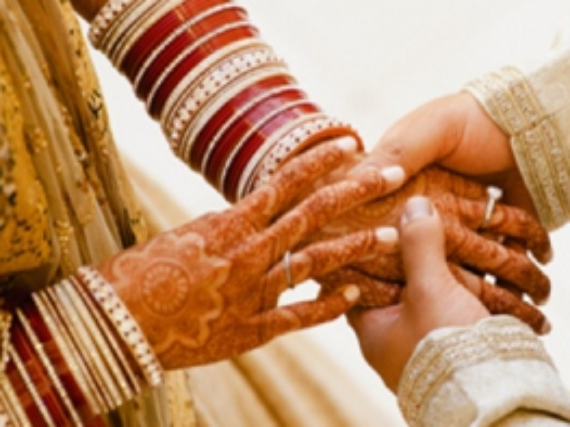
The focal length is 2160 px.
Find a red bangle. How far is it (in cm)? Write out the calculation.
Pixel: (191, 63)
Edges: (144, 100), (245, 20)
Span in pixels = sqrt((245 - 144)^2 + (100 - 20)^2) = 129 px
True span ≈ 7.0 cm
Depth = focal length * true span / span in pixels = 2160 * 7.0 / 129 = 117.2 cm
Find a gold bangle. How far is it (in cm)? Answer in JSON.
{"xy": [53, 369], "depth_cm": 100.7}
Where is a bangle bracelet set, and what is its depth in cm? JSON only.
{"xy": [209, 74], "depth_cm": 116.3}
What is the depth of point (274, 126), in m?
1.162
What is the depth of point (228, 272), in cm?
105.9
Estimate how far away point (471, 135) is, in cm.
118.2
